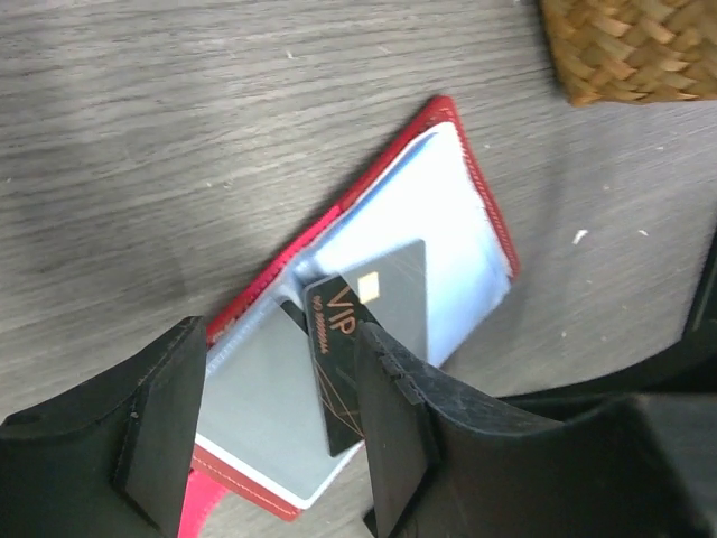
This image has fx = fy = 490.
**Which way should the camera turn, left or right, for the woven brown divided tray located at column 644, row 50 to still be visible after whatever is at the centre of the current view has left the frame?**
right

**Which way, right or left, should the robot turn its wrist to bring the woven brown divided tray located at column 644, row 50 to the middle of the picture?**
right

